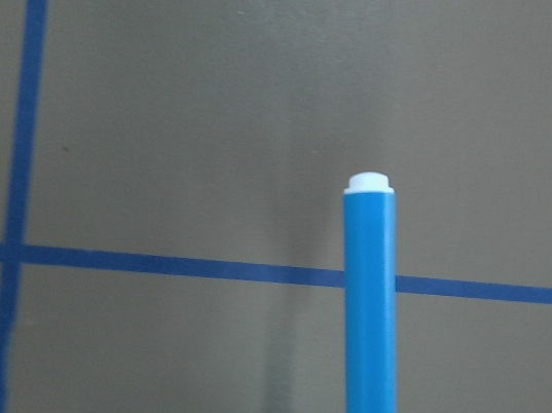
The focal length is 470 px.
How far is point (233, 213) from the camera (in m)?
0.272
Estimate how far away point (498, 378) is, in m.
0.322
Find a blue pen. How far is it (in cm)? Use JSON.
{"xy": [368, 195], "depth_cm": 13.6}
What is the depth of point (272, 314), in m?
0.285
